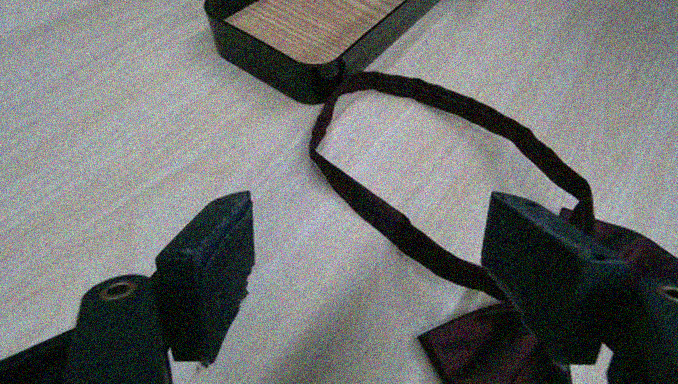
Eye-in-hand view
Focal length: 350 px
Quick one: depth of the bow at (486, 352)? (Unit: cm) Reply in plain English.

About 14.1 cm.

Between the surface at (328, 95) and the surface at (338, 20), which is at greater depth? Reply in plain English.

The surface at (338, 20) sits farther back.

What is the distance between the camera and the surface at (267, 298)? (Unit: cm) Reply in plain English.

The depth is 15.4 cm.

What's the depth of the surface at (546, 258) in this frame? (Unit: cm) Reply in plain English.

7.4 cm from the camera.

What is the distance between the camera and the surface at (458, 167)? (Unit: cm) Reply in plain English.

Looks like 20.1 cm.

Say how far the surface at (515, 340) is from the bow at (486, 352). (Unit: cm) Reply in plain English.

They're about 1.3 cm apart.

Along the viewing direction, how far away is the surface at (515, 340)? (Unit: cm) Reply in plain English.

I'd say 14.1 cm.

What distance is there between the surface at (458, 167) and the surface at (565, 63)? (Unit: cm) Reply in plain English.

The distance is about 14.8 cm.

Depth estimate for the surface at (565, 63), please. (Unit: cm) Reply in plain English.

Its depth is about 26.4 cm.

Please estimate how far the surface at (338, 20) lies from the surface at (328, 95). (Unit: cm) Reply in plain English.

It comes to 7.5 cm.

